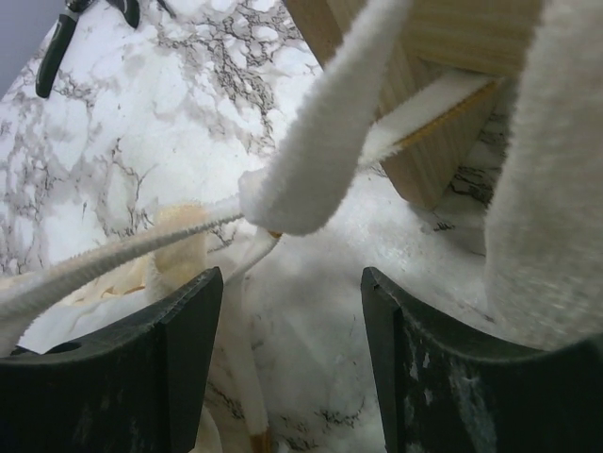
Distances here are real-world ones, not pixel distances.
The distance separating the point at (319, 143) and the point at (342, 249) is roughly 4.0 inches.
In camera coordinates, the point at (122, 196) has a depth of 9.8 inches.
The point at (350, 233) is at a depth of 6.4 inches.
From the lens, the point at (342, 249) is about 6.4 inches away.
